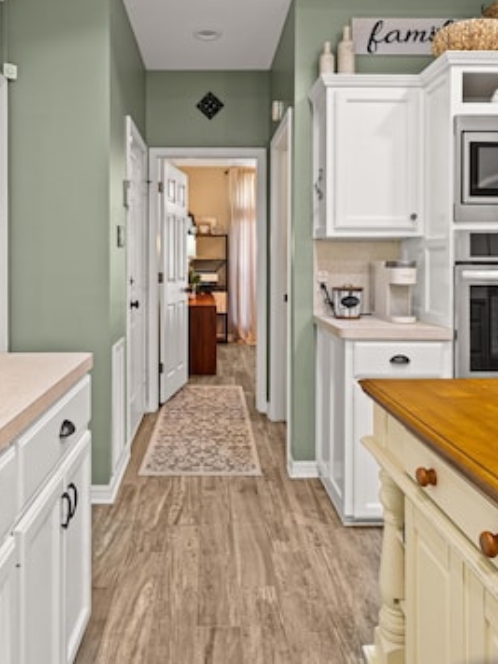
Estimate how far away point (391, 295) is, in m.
3.416
